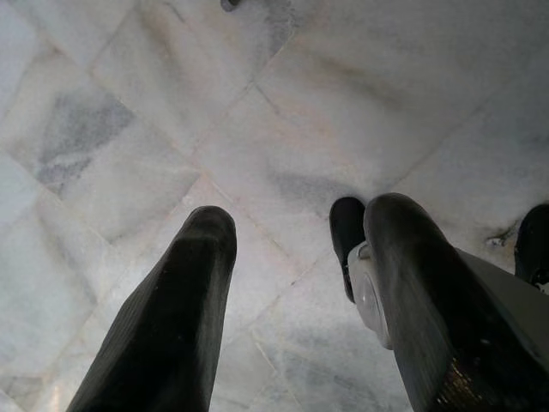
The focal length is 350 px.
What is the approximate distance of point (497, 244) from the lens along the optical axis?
24.08 inches

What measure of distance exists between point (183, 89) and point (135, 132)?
132mm

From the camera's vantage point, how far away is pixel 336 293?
665 millimetres

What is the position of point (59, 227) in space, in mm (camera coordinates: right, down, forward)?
(-471, 48, 755)

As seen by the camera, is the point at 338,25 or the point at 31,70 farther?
the point at 31,70

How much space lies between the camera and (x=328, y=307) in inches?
26.38

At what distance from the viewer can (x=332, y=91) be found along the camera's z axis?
625 millimetres

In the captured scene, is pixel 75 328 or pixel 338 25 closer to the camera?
pixel 338 25

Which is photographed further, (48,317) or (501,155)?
(48,317)

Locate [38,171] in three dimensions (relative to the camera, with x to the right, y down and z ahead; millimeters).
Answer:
(-513, -73, 747)

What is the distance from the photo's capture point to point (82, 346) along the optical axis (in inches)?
30.55

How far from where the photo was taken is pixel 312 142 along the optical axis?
2.094ft

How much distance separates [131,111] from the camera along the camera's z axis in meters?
0.69

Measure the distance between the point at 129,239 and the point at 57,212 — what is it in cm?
17.7

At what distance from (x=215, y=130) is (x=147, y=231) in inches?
9.95

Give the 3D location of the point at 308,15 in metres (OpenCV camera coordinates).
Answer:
(0.060, -0.341, 0.620)

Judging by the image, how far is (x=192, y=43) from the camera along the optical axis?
659 millimetres

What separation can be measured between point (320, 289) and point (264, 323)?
134 mm

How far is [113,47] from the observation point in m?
0.69

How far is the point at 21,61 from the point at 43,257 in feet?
1.39

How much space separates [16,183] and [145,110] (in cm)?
35.1
